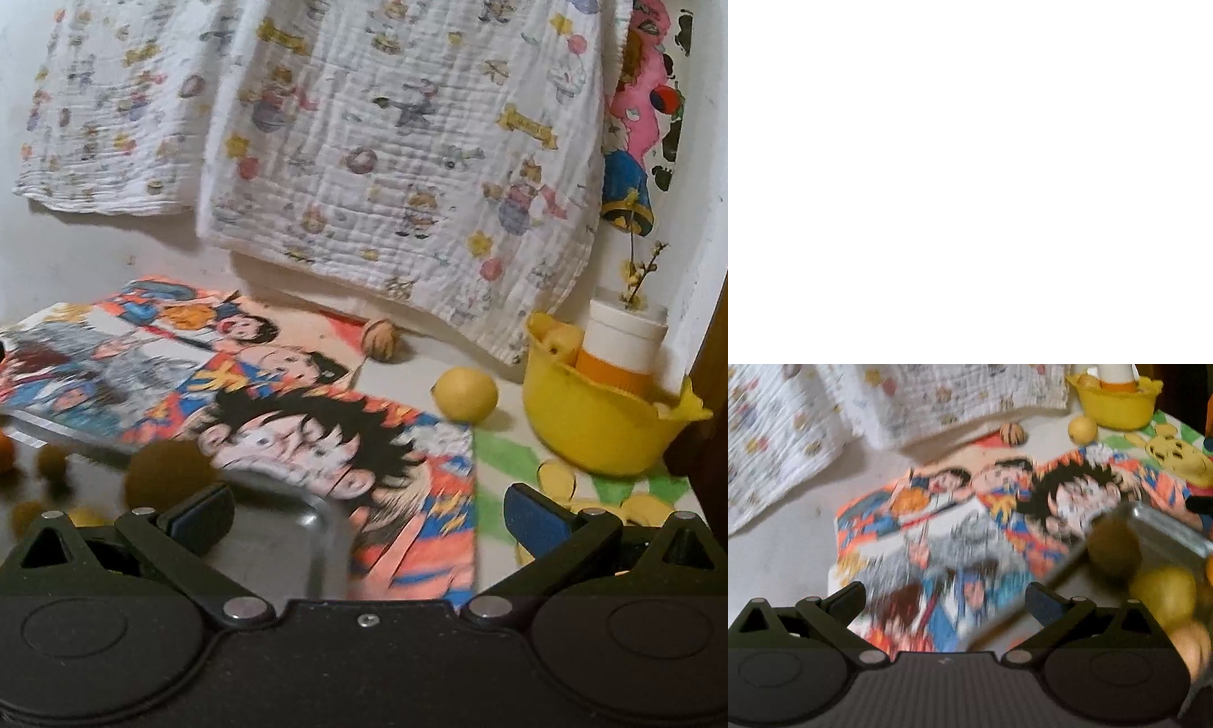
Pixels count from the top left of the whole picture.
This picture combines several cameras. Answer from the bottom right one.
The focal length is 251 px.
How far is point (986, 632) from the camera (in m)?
0.215
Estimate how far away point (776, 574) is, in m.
0.525
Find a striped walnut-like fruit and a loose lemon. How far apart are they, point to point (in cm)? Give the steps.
Striped walnut-like fruit: at (1012, 434), depth ≈ 45.6 cm
Loose lemon: at (1081, 428), depth ≈ 38.3 cm
Gap in the image plane ≈ 11.7 cm
Depth gap = 45.6 - 38.3 = 7.3 cm
Straight-line distance = √(gap in the image plane² + depth gap²) = √(11.7² + 7.3²) = 13.8 cm
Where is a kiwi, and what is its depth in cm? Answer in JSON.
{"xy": [1111, 549], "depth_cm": 20.3}
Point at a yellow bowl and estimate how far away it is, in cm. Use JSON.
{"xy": [1115, 407], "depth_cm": 35.9}
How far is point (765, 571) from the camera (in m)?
0.509
